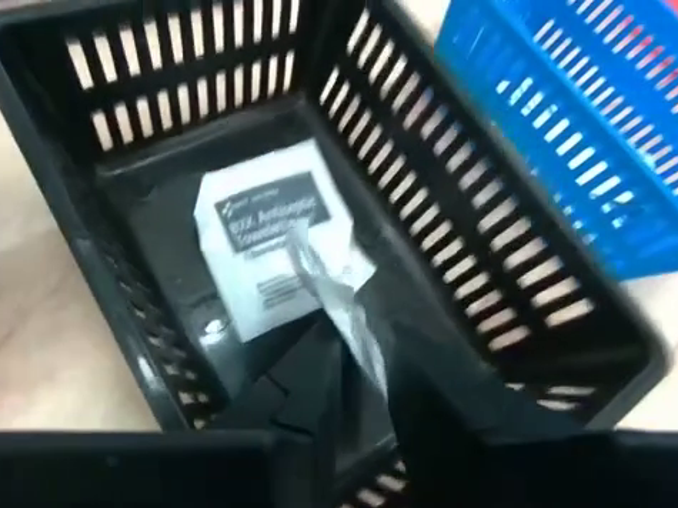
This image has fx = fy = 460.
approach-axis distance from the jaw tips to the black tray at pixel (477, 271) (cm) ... 5.4
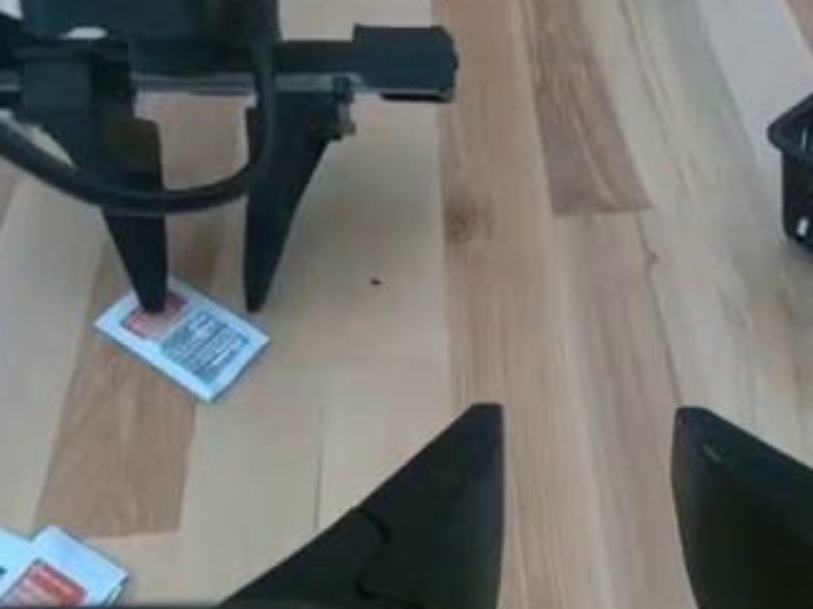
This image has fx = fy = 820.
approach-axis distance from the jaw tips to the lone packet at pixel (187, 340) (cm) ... 16.7
